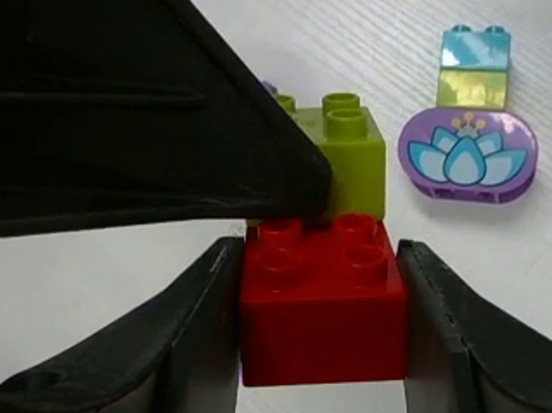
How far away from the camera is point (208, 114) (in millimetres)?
132

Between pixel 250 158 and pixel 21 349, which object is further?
pixel 21 349

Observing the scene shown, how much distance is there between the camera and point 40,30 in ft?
0.376

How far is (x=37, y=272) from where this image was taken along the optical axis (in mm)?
403

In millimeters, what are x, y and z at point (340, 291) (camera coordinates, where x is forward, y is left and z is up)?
(126, -12, -15)

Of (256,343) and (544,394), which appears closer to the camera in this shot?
(544,394)

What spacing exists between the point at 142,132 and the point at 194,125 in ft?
0.033

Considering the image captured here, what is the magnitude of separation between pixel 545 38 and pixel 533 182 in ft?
0.244

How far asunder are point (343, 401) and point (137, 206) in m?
0.229

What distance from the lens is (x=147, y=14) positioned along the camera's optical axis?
12.1cm

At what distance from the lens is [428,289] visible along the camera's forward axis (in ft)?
0.362

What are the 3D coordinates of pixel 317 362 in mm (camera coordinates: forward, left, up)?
(128, -8, -29)

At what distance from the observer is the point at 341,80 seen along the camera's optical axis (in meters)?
0.362

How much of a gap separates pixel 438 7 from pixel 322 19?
0.064m

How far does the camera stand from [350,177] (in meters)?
0.151

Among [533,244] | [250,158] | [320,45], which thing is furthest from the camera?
[320,45]

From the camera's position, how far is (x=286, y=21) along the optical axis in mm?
379

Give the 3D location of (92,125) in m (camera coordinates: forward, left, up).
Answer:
(0.124, 0.033, 0.015)

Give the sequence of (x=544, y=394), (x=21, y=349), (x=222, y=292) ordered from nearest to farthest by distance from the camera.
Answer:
(x=544, y=394), (x=222, y=292), (x=21, y=349)

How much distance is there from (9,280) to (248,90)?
31.9 cm

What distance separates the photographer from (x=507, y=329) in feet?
0.303

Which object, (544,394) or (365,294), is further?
(365,294)

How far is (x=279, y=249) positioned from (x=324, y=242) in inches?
0.47
